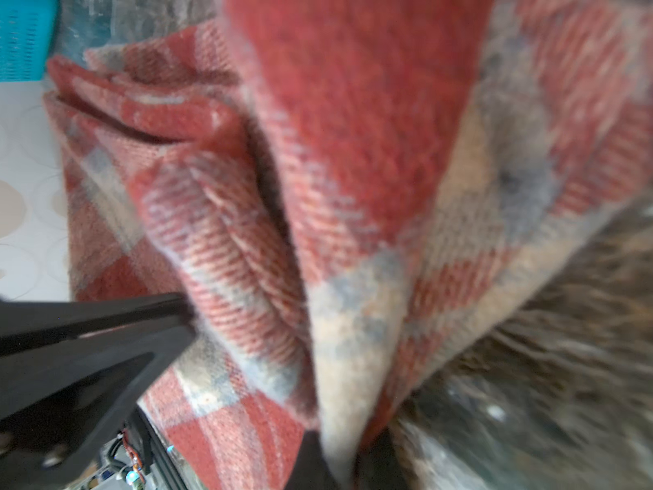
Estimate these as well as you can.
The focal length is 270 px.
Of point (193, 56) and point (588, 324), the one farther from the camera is point (193, 56).
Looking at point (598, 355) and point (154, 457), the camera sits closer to point (598, 355).
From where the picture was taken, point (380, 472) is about 2.3 inches away.
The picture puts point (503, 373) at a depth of 2.8 inches.
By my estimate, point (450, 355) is 2.8 inches from the camera.
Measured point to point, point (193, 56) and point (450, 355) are 5.3 inches apart.
